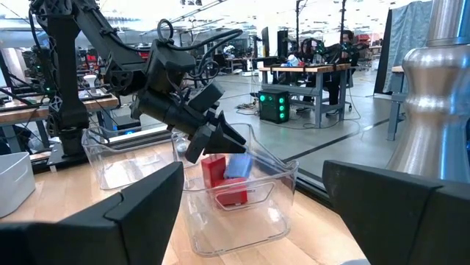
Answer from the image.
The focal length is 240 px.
how far away is the red block seen at (214, 173) from the camera in this shot
I need it in millimeters.
about 468 mm
What's the lateral misalignment of the red block seen at (214, 173) relative to the jaws in millimeters?
51 mm left
In the gripper frame, how far must I translate up or down so I'm aligned with the red block seen at (214, 173) in millimeters?
183 mm down
